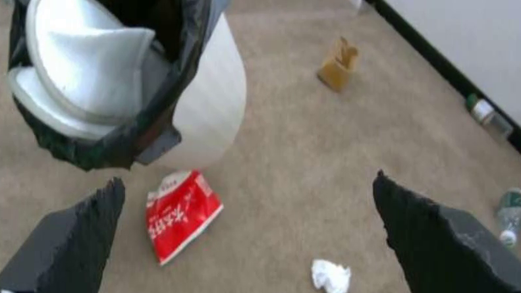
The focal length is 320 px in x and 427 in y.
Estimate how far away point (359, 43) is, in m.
1.320
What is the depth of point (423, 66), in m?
1.373
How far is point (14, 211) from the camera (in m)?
0.556
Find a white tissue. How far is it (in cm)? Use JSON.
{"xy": [332, 277], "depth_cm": 63.4}
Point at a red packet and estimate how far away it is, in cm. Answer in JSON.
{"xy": [185, 205], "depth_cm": 62.5}
